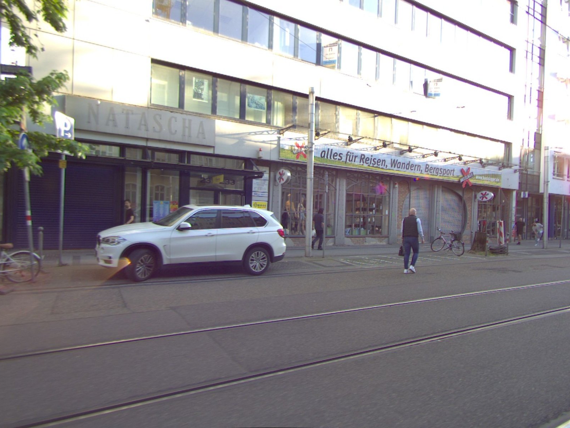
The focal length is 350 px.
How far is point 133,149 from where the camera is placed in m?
12.8

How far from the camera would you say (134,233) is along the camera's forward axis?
768 cm

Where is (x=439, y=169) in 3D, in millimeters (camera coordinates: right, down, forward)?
(8975, -2482, 20720)

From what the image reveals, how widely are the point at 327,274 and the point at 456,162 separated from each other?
53.9 ft

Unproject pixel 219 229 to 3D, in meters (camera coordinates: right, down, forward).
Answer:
(-1.63, 0.37, 8.63)

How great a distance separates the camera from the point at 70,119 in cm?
1102

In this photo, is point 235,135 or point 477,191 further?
point 477,191

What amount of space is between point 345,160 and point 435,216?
8081 mm

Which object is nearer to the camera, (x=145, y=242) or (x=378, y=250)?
(x=145, y=242)

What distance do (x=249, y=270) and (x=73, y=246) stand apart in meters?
6.60

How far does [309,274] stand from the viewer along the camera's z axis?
8.77 metres

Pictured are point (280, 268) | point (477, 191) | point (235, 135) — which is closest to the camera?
point (280, 268)

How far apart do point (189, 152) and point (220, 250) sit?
22.0ft

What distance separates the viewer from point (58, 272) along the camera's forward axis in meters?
7.75

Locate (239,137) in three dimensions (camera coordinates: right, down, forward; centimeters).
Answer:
(-184, -300, 1422)

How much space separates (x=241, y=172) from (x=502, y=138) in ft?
64.4

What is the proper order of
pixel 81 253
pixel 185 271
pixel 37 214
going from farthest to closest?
pixel 37 214 → pixel 81 253 → pixel 185 271

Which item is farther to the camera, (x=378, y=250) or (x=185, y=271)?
(x=378, y=250)

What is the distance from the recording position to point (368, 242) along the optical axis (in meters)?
17.9

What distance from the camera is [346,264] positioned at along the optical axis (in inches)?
432

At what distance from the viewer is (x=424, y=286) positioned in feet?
24.8

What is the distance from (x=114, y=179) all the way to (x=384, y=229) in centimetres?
1383

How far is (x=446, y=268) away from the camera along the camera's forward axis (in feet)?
34.8
